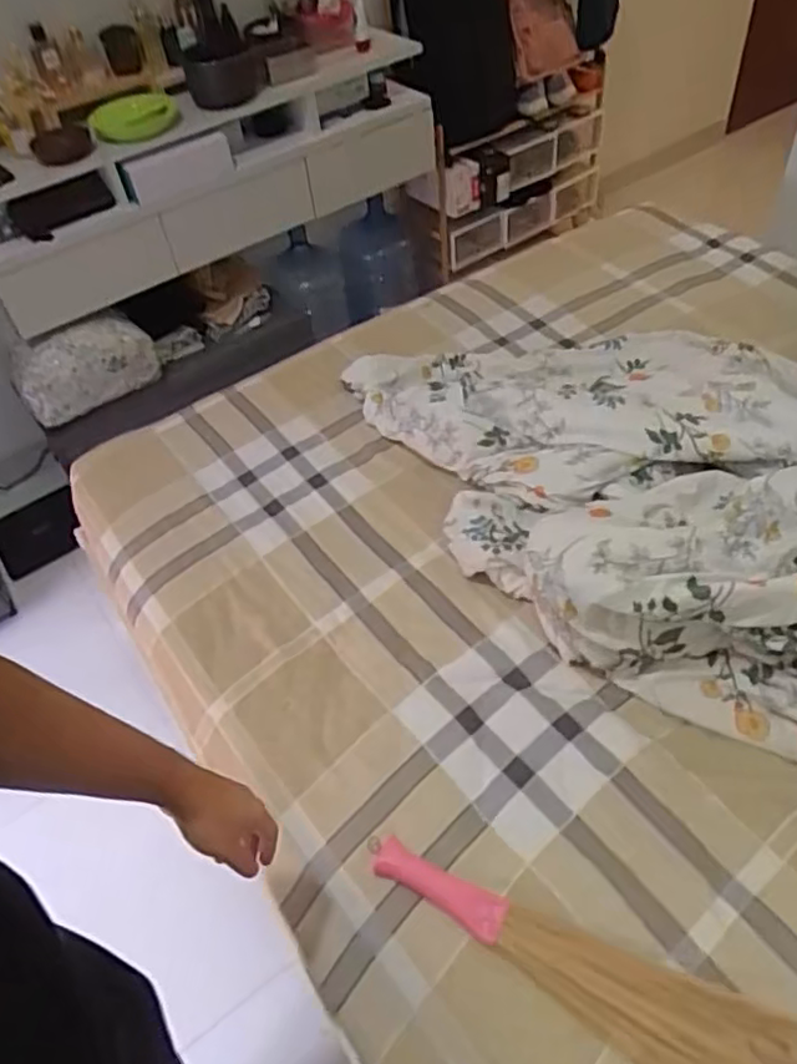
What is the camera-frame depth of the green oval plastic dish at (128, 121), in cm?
157.2
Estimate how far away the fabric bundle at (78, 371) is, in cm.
174.5
